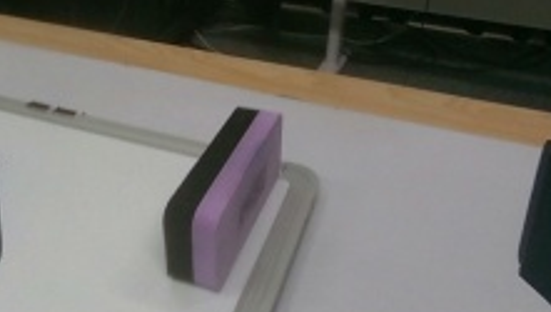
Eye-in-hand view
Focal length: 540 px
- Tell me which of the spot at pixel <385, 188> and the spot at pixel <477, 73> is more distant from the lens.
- The spot at pixel <477, 73>
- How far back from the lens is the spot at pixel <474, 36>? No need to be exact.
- 226 cm
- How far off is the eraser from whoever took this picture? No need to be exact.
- 26 cm
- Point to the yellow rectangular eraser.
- This photo doesn't show any yellow rectangular eraser.
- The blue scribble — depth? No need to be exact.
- I can't tell, because I don't see any blue scribble.
